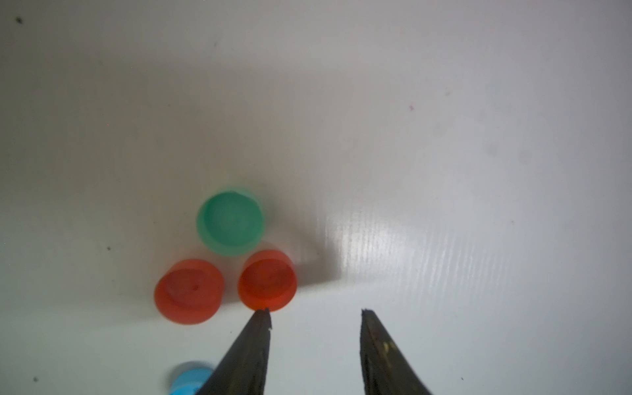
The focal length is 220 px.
**Question:** Quick one: depth of the blue cap at [188, 380]? A rough figure will do. Tell me briefly.
**Answer:** 4 inches.

**Question:** What width must the gripper clear to close on the green cap at [231, 223]? A rough figure will do. Tell me briefly.
**Answer:** About 1 inch across.

